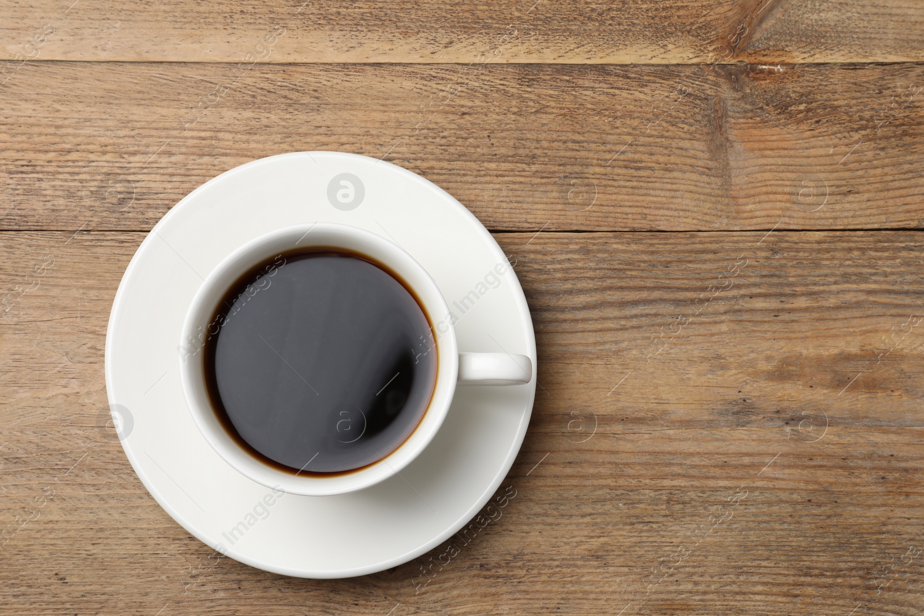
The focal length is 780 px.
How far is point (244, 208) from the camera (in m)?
0.281
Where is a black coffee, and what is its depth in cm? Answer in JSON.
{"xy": [321, 362], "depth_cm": 27.2}
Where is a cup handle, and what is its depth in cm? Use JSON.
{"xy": [494, 369], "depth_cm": 25.0}
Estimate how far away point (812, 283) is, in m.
0.331
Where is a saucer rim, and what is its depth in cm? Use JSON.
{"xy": [408, 553], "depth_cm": 27.8}
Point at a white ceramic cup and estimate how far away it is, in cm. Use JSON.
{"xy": [433, 311], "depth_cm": 26.3}
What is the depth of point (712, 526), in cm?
32.2
